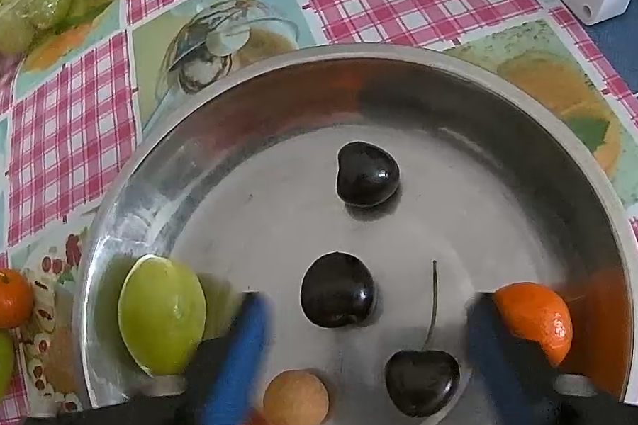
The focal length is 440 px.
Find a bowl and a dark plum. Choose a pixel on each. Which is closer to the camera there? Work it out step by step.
Bowl: at (502, 197), depth ≈ 17.7 cm
Dark plum: at (337, 287), depth ≈ 15.5 cm
Compare the depths: 15.5 < 17.7
Answer: dark plum
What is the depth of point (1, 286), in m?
0.17
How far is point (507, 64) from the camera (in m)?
0.21
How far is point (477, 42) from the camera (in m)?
0.21
